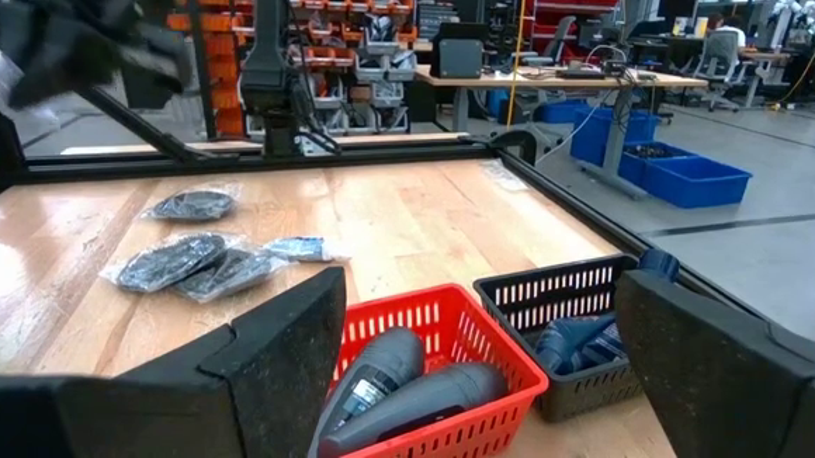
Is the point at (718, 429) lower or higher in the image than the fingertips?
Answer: Lower.
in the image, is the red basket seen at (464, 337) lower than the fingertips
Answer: Yes.
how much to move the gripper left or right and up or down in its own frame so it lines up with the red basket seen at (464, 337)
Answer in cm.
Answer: 1.1 centimetres right / 14.2 centimetres down.
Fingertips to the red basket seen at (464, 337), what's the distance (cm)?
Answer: 22.1 centimetres.
